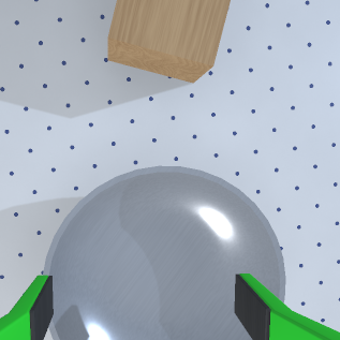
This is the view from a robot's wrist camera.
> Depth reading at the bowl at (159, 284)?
The camera is 17.4 cm from the bowl at (159, 284).
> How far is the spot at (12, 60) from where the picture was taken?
The depth is 15.3 cm.
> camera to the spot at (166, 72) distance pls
The spot at (166, 72) sits about 16.6 cm away.
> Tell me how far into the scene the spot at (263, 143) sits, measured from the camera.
Roughly 18.8 cm from the viewpoint.
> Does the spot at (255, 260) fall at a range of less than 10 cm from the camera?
no
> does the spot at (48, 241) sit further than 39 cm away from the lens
no
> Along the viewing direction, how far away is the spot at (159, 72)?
Roughly 16.9 cm from the viewpoint.
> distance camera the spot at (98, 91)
Estimated at 16.4 cm.
